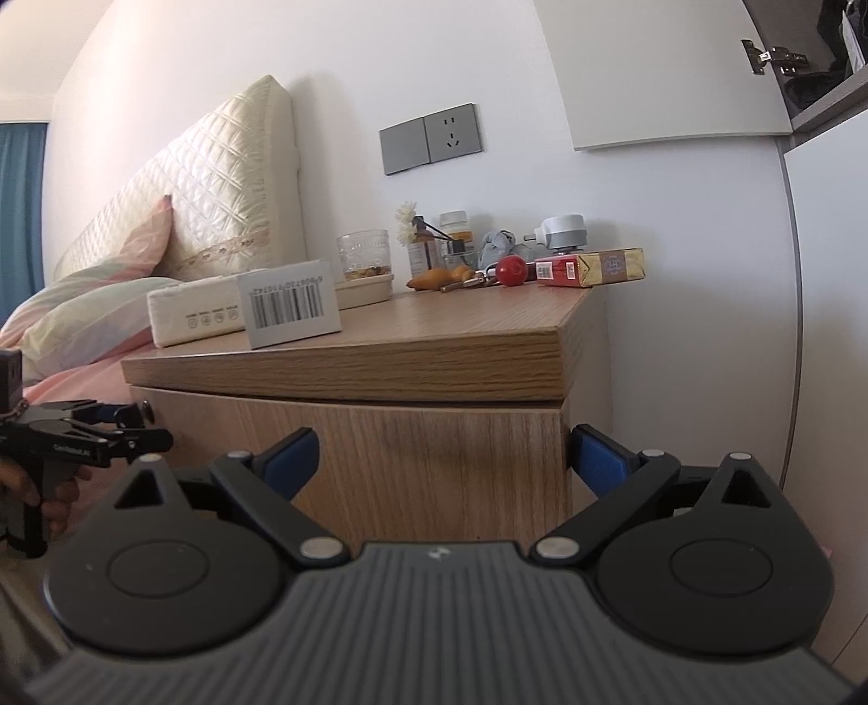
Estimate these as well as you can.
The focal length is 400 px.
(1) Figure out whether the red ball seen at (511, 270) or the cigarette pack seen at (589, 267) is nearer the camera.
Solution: the cigarette pack
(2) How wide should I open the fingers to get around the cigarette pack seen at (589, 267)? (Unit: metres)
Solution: about 0.021 m
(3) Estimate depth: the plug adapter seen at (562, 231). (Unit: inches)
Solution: about 19.3 in
